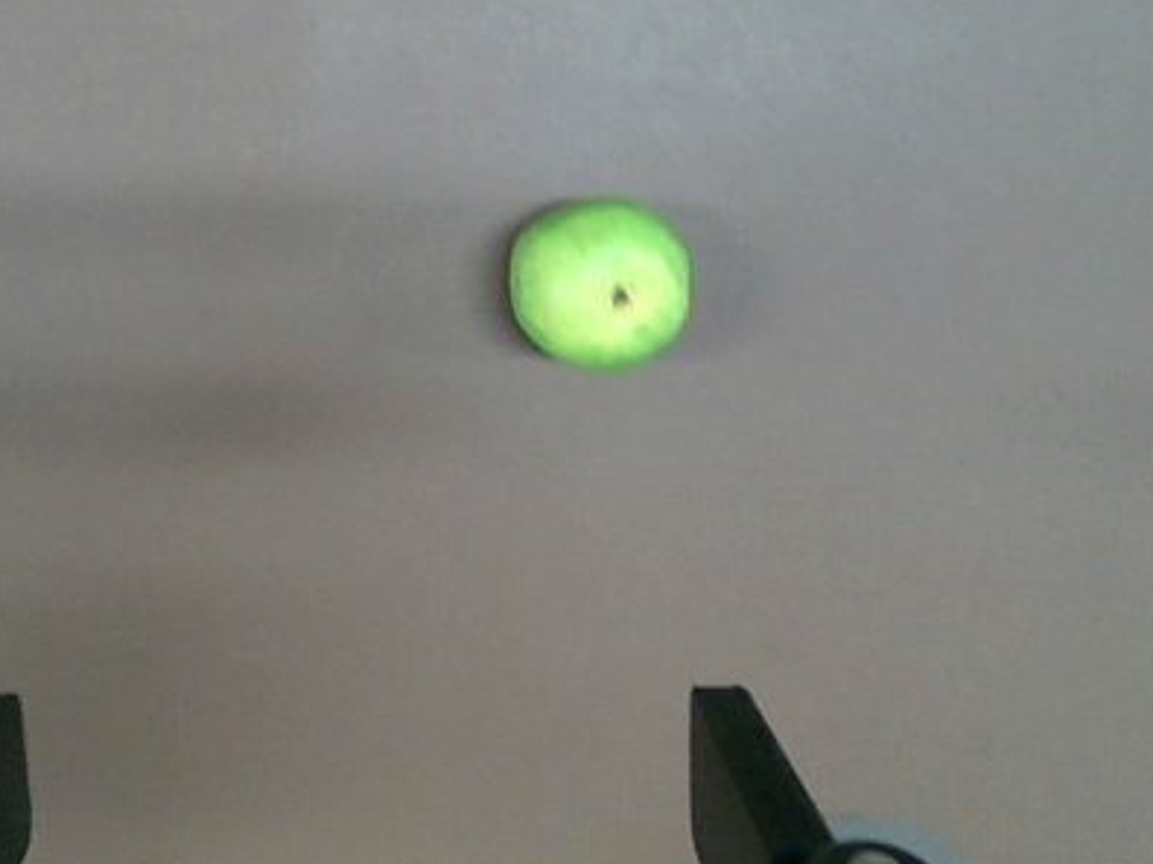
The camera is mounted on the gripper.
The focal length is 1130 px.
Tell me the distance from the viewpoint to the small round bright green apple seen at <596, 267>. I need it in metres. ~0.478 m.
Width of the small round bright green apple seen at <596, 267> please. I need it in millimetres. ~75 mm.
